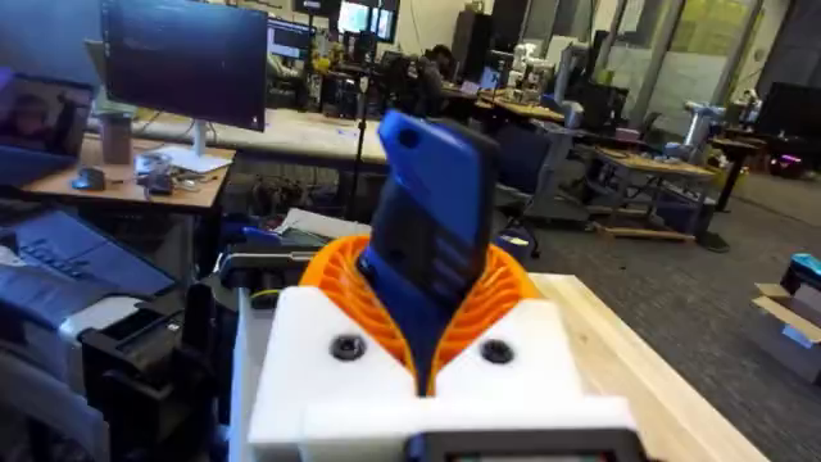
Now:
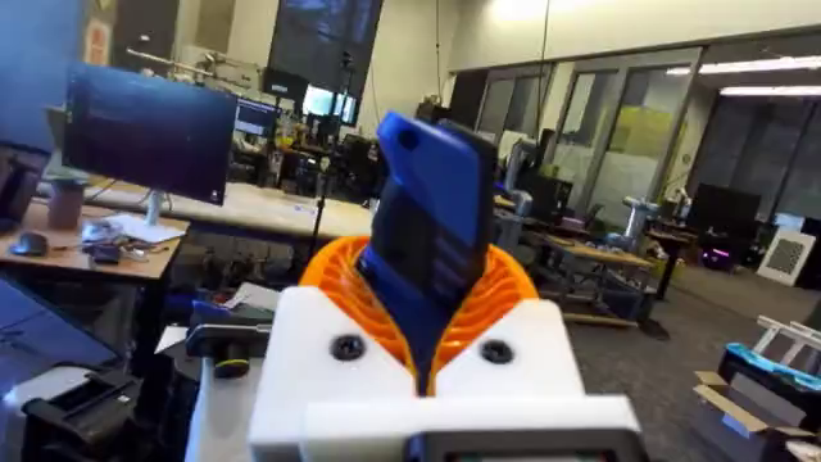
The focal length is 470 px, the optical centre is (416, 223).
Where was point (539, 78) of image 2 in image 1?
out of view
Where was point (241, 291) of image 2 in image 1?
[290, 217]
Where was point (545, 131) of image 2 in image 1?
[599, 33]
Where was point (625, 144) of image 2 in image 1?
[689, 42]
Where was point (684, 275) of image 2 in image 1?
[748, 184]
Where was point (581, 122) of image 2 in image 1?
[639, 20]
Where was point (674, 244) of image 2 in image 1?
[739, 151]
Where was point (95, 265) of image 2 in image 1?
[150, 196]
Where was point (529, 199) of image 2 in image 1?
[579, 110]
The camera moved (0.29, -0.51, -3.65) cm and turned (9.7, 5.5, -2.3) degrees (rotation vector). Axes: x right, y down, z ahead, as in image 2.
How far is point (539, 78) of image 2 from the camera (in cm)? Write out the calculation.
In image 1: out of view, so can't triangulate
Depth by eye: about 697.9 cm
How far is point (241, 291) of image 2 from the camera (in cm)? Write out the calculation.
In image 1: (290, 217)
Lens distortion: small
With the camera's turn undone = (290, 217) rotated by (-9.7, -5.5, 2.3) degrees = (237, 292)
Disparity in x = 237 - 241 = -4 px, too small to triangulate
Depth by eye: about 131.4 cm
